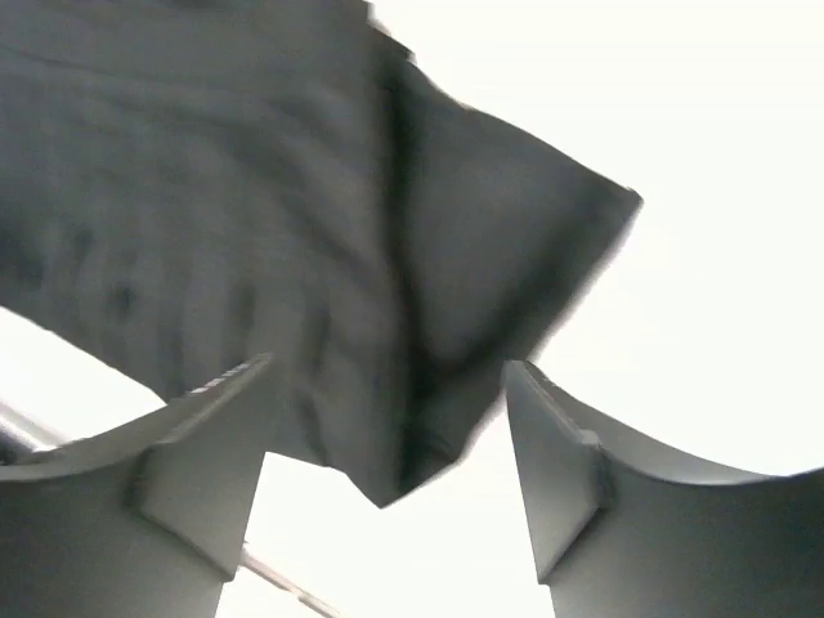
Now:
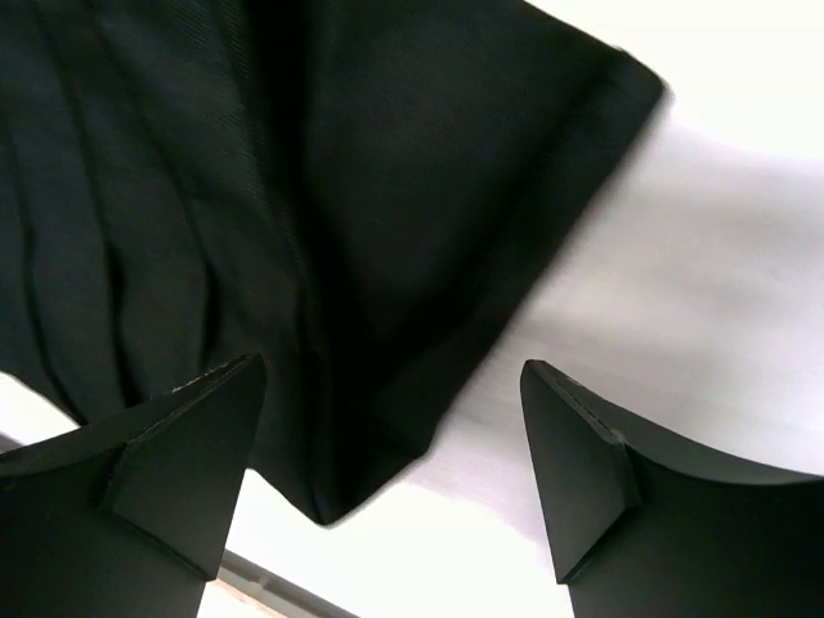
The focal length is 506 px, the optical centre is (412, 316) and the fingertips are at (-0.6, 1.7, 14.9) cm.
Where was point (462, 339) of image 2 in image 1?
[491, 365]
